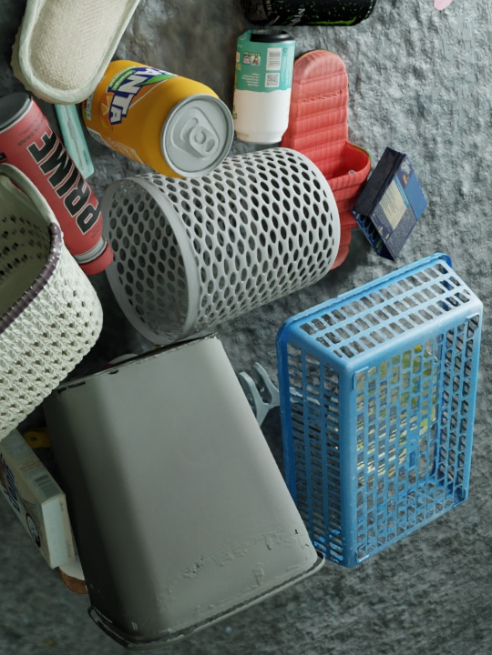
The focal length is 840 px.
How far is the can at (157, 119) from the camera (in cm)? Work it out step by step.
Opposite edges: (96, 87), (229, 151)
Actual size ~ 12.7 cm
Size in the image = sqrt((229 - 96)**2 + (151 - 87)**2) = 148 px
Distance from the camera = focal length * actual size / size in the image = 840 * 12.7 / 148 = 72.1 cm
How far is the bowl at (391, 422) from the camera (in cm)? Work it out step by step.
Opposite edges: (404, 350), (404, 484)
Actual size ~ 17.7 cm
Size in the image = 484 - 350 = 134 px
Distance from the camera = focal length * actual size / size in the image = 840 * 17.7 / 134 = 111.0 cm
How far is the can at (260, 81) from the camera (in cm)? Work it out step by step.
Opposite edges: (267, 29), (256, 144)
Actual size ~ 11.2 cm
Size in the image = sqrt((267 - 256)**2 + (144 - 29)**2) = 116 px
Distance from the camera = focal length * actual size / size in the image = 840 * 11.2 / 116 = 81.1 cm
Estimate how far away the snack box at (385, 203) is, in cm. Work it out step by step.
Opposite edges: (412, 166), (368, 241)
Actual size ~ 9.9 cm
Size in the image = sqrt((412 - 368)**2 + (241 - 166)**2) = 87 px
Distance from the camera = focal length * actual size / size in the image = 840 * 9.9 / 87 = 95.6 cm
